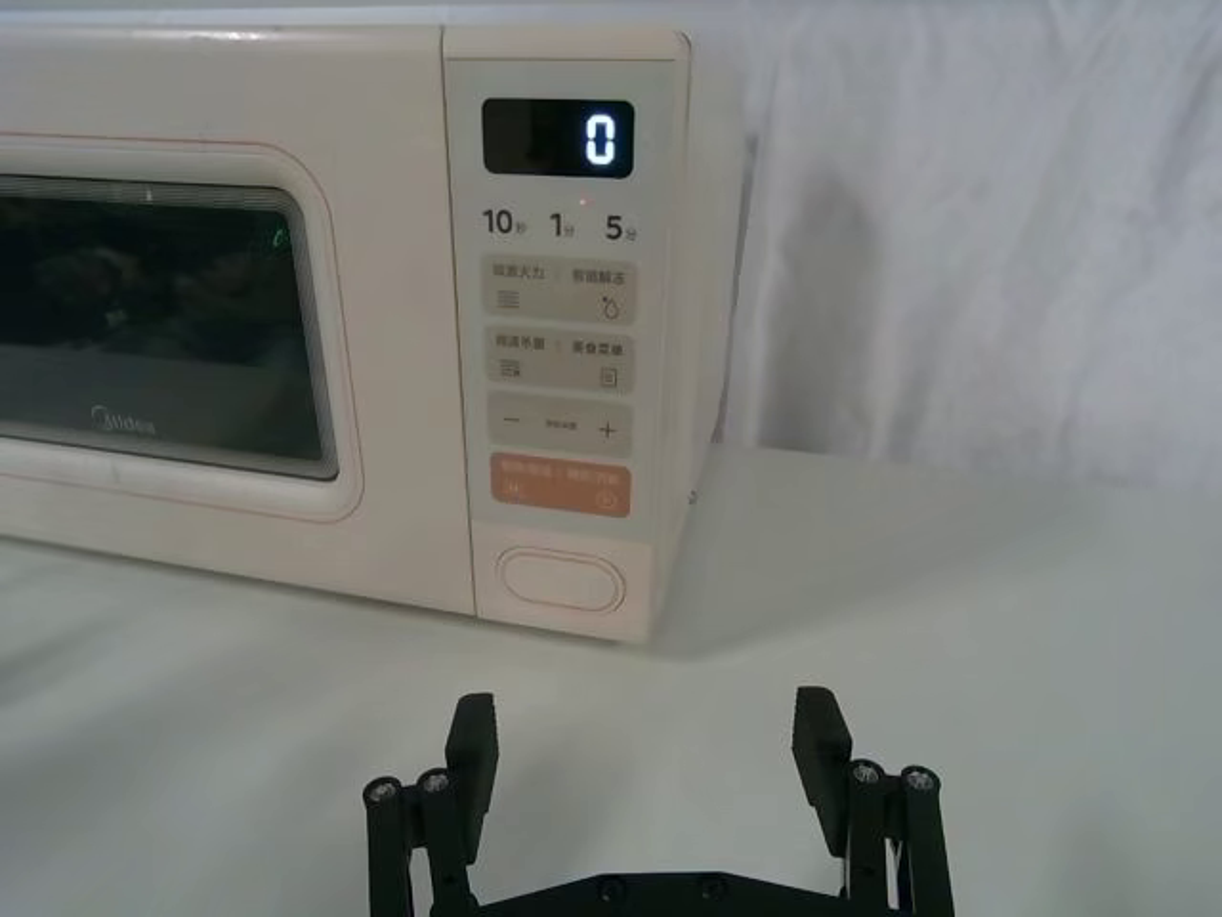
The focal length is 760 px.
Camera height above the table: 23 centimeters
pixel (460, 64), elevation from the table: 24 centimeters
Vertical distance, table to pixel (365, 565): 3 centimeters
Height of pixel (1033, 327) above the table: 8 centimeters
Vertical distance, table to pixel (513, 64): 24 centimeters
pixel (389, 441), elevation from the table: 10 centimeters
